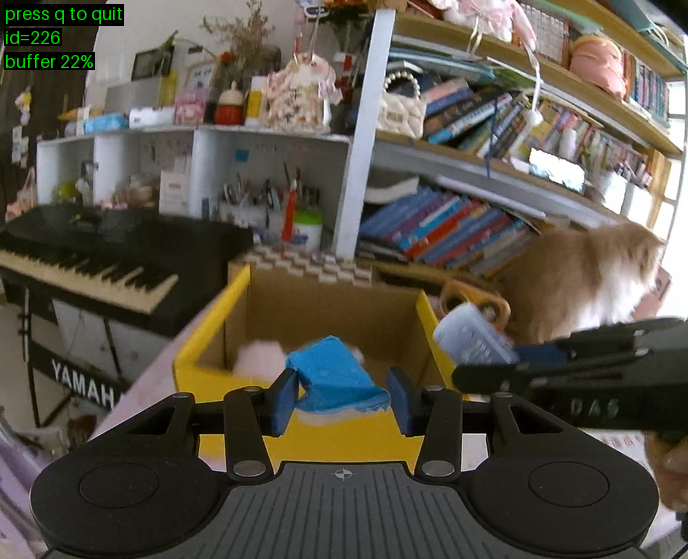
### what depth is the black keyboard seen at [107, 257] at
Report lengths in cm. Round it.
55 centimetres.

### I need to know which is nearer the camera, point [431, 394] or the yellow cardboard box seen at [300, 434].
Point [431, 394], it seems.

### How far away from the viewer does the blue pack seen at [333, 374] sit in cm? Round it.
I'd estimate 14 centimetres.

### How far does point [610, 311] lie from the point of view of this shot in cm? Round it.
50 centimetres from the camera.

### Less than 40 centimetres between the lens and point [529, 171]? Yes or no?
No

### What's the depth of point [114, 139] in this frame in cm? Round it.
73 centimetres from the camera.

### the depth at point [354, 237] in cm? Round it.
It's about 68 centimetres away.

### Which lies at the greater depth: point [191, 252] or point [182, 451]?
Point [191, 252] is further away.

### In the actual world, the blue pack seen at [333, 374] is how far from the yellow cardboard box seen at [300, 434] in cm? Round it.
Roughly 13 centimetres in a straight line.

